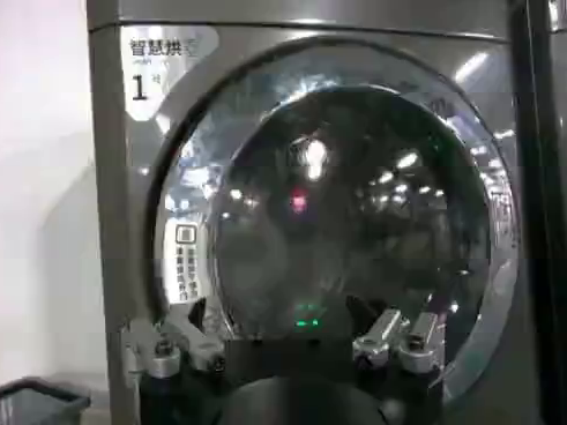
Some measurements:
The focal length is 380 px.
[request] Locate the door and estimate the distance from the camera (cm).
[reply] x=356, y=207, 60 cm
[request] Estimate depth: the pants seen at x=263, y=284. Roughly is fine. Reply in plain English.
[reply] I can't tell, because I don't see any pants.
